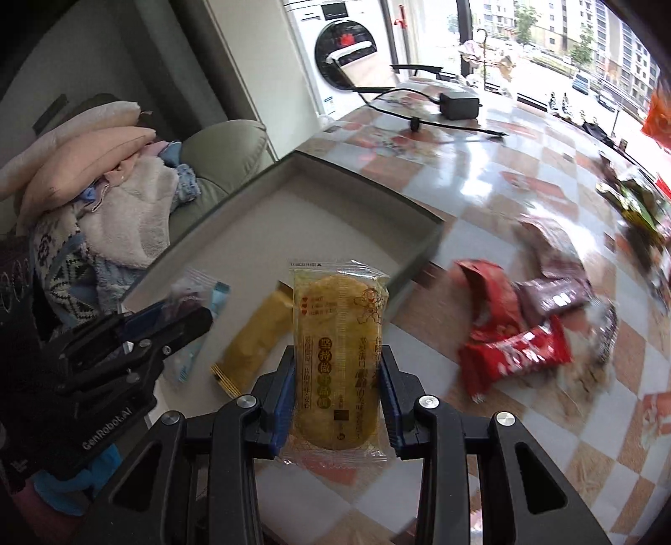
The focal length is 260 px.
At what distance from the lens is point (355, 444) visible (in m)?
0.103

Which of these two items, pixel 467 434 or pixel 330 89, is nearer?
pixel 467 434

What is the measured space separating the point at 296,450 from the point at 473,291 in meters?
0.165

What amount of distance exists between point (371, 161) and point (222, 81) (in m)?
0.828

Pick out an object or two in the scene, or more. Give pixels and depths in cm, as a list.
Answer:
- checkered tabletop (524, 175): 23.7 cm
- rice cracker (336, 356): 10.3 cm

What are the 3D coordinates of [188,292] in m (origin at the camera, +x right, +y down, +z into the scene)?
(-0.101, 0.004, 0.154)

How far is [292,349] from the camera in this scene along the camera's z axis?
0.372ft

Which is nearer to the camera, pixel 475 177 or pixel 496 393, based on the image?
pixel 496 393

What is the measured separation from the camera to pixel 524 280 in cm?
18.1

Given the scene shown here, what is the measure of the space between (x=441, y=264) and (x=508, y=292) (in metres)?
0.063

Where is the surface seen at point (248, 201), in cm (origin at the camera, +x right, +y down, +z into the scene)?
(-10.6, -9.9, 28.0)

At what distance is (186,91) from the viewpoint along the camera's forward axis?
61.7 centimetres

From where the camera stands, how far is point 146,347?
4.18 inches

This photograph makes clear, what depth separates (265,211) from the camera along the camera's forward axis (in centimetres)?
28.0

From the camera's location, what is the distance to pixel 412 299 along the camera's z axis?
0.646 feet

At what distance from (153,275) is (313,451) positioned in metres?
0.252

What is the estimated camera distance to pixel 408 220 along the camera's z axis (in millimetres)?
216
